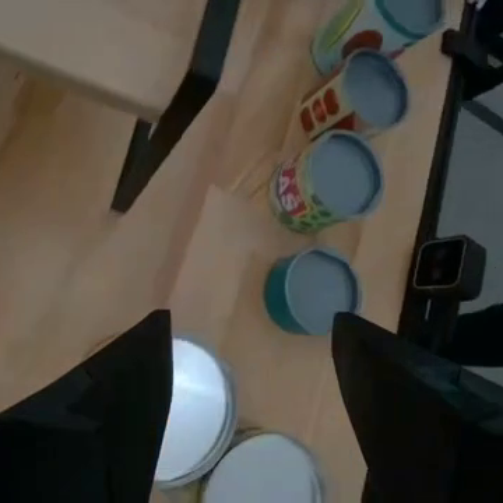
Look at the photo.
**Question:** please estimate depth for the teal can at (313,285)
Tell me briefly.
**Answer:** About 331 mm.

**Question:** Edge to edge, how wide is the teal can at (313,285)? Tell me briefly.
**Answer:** It's about 73 mm across.

